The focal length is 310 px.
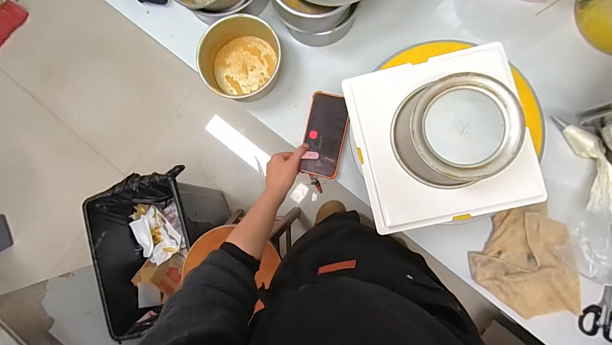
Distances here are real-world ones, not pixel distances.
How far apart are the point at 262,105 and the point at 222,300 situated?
39.3 cm

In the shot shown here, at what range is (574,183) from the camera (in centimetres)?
59.4

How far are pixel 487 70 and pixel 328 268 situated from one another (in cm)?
39.7

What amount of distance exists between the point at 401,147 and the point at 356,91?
4.67 inches

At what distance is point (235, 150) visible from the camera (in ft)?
4.954

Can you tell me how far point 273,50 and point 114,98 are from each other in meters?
1.292

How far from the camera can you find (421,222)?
490 millimetres

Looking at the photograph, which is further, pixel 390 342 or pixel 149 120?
pixel 149 120

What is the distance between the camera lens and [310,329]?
0.809 ft

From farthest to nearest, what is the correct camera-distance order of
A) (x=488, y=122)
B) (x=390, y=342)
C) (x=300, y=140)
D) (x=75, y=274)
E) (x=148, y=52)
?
(x=148, y=52)
(x=75, y=274)
(x=300, y=140)
(x=488, y=122)
(x=390, y=342)

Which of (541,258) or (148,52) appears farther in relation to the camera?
(148,52)

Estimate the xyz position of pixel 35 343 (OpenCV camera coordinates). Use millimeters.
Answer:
(-691, 434, 767)

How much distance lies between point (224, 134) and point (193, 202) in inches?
21.09

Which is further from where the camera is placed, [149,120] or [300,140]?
[149,120]

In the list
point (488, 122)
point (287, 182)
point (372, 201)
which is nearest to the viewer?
point (488, 122)

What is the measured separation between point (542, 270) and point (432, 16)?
527mm

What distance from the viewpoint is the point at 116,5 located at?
0.665 metres

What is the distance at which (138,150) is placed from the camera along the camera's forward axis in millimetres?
1511

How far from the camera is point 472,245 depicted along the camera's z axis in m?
0.609

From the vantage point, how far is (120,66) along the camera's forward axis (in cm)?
151.1

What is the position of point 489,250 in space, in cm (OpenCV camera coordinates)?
(33.9, 14.5, 59.4)

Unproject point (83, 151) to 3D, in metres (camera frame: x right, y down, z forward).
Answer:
(-1.124, -0.104, 1.499)

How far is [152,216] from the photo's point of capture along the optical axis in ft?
3.584
